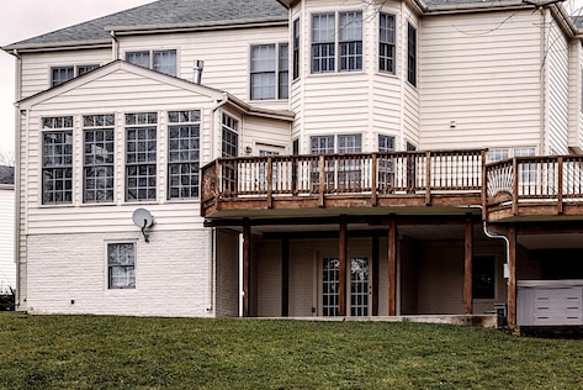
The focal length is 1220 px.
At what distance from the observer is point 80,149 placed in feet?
102

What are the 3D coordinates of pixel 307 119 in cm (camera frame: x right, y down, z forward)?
(40, -190, 3056)

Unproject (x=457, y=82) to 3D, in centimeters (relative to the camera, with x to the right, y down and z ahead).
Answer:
(426, -289, 3117)

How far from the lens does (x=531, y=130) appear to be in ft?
99.7

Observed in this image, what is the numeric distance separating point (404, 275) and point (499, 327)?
5.70m

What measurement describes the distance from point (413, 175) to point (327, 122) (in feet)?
10.9

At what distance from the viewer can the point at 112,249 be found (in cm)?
3077

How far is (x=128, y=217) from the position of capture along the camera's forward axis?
101ft

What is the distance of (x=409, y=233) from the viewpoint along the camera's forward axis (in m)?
31.0

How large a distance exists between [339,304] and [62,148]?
27.3 feet

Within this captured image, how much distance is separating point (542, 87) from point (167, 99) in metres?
9.39

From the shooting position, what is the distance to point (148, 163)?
3063 cm

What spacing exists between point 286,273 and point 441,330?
262 inches

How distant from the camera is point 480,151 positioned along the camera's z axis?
27248 millimetres

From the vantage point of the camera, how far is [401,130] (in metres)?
30.3

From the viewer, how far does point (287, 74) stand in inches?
1270

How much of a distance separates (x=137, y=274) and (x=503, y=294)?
31.4ft

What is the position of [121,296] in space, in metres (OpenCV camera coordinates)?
(-4.21, 2.51, 30.25)
